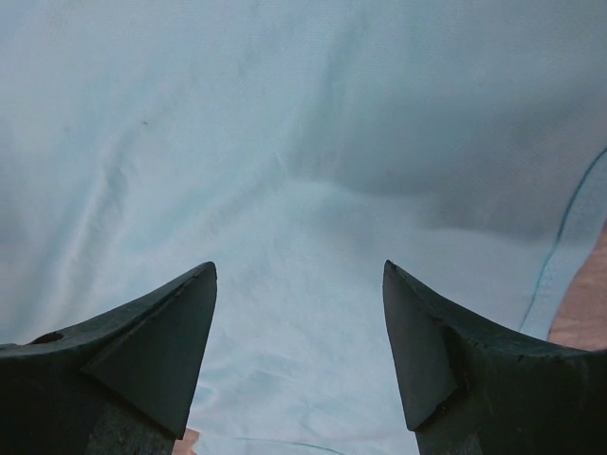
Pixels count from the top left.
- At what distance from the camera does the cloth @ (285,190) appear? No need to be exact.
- Roughly 0.19 m.
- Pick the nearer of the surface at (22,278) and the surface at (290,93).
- Pretty sure it's the surface at (290,93).
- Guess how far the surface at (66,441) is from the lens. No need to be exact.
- That's 0.06 m.
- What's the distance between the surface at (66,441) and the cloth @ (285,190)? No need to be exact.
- Roughly 0.14 m.
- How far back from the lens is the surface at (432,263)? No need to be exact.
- Close to 0.19 m.
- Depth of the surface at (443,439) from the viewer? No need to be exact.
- Roughly 0.08 m from the viewpoint.
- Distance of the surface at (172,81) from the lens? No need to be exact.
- Roughly 0.18 m from the viewpoint.
